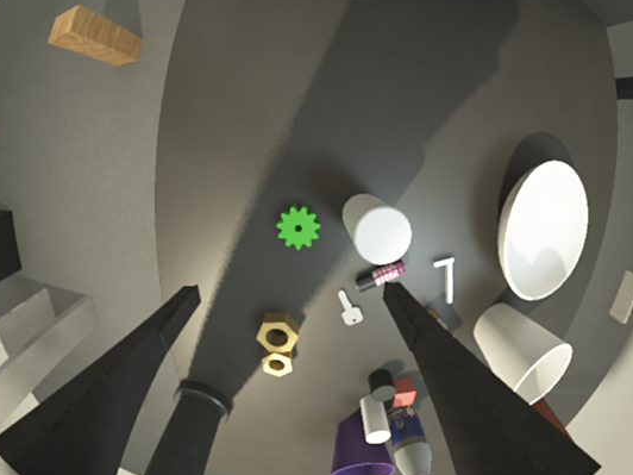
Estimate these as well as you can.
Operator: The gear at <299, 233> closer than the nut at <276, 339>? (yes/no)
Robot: Yes
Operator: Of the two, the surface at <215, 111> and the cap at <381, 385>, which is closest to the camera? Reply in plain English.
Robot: Between the surface at <215, 111> and the cap at <381, 385>, the one closer to the camera is the surface at <215, 111>.
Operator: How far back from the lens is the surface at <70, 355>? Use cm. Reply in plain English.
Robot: The surface at <70, 355> has a depth from the camera of 137.5 cm.
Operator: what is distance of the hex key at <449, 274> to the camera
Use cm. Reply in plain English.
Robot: From where the picture was taken, the hex key at <449, 274> is about 24.8 cm away.
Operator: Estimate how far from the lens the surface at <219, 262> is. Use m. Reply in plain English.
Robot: The surface at <219, 262> has a depth from the camera of 0.251 m.
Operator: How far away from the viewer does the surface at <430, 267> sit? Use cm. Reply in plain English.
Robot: The surface at <430, 267> is at a depth of 25.3 cm.
